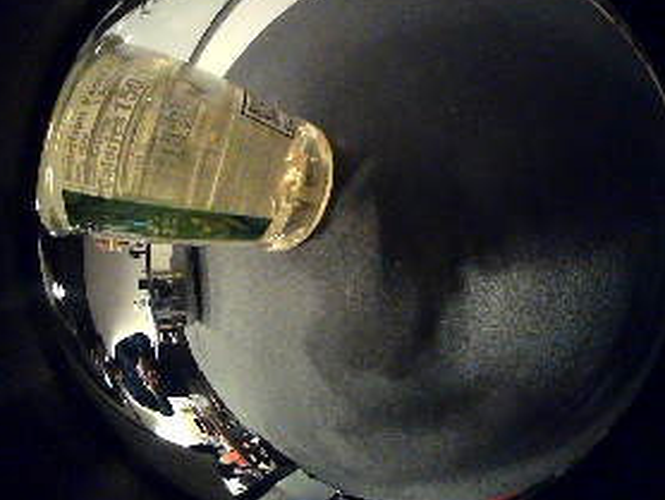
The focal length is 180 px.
Is it more than 40 millimetres from the camera to the surface at 369,132? Return JSON.
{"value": true}
Work out how far the surface at 369,132 is from the surface at 312,183. (in millimeters) Roughly is fine. Return JSON.
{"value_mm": 41}
Identify the one closer to the camera: the surface at 228,352 or the surface at 503,309. Return JSON.
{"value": "surface at 503,309"}
Using depth, how far is the surface at 503,309 from the surface at 228,352 (millimeters)? Roughly is fine. Return JSON.
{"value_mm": 252}
Estimate the distance between the camera and the surface at 429,80. (in millimeters) Roughly is fine. Return JSON.
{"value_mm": 58}
